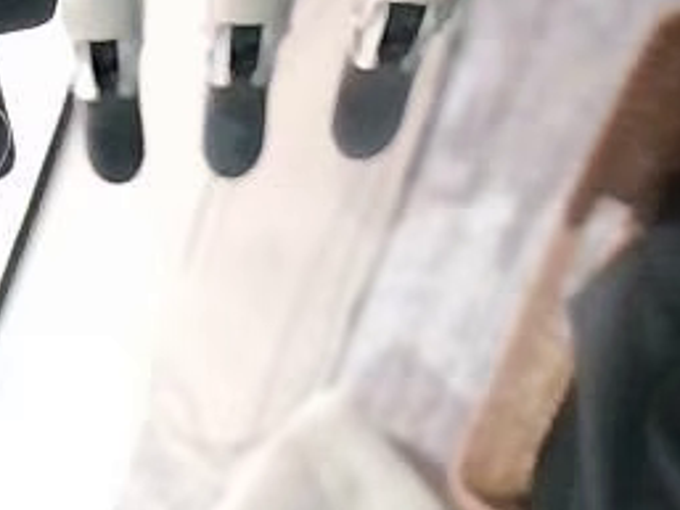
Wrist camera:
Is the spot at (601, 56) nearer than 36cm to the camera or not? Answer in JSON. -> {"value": false}
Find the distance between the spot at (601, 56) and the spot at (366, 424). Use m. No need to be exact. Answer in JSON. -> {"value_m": 0.43}
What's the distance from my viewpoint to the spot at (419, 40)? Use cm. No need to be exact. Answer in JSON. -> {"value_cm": 16}
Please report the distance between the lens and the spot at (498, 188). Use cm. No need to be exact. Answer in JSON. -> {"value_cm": 86}
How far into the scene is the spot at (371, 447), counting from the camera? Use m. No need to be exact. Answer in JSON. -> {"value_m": 0.56}
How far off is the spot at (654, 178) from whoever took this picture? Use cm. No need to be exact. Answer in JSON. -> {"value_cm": 53}
